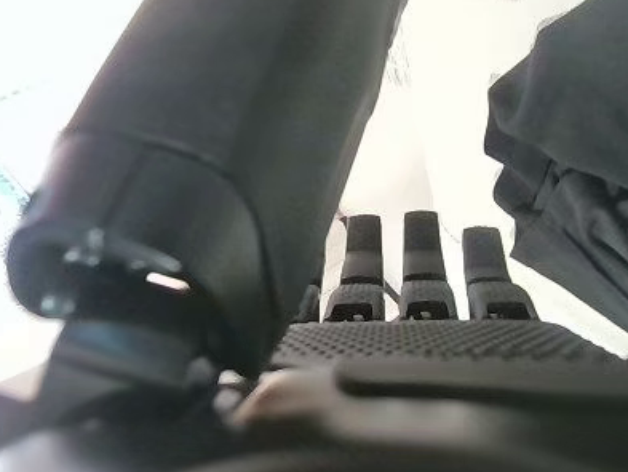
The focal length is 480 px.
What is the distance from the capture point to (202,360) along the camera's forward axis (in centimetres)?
5.3

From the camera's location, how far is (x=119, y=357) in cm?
5.2

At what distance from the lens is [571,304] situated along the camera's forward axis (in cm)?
49.2

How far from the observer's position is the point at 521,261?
0.523 m

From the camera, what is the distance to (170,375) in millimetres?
51

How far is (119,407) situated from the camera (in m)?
0.052

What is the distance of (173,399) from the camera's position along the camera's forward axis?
51 millimetres
